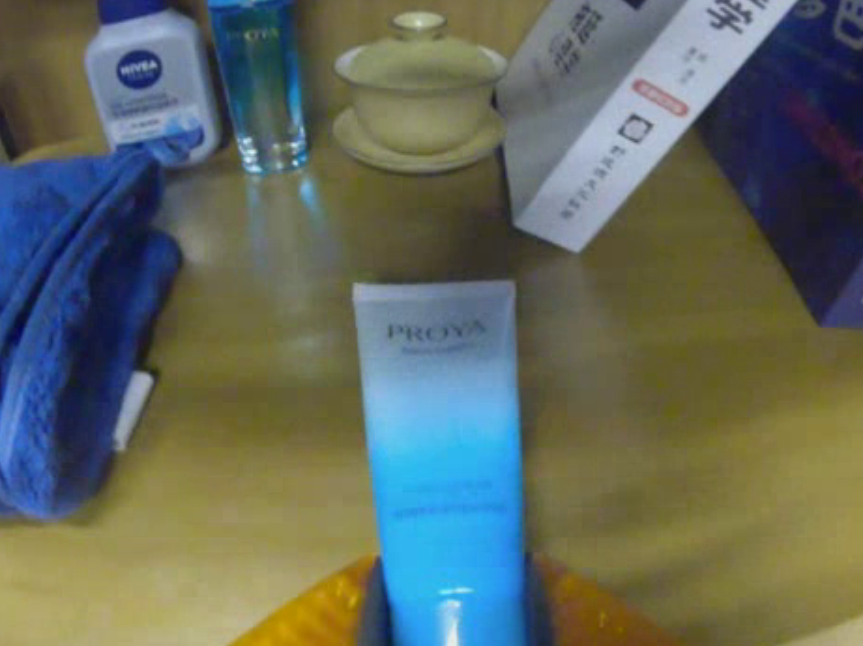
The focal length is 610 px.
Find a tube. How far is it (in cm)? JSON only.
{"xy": [435, 328], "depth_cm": 13.5}
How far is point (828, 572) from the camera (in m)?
0.154
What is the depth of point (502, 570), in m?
0.134
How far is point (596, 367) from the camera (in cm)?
21.2
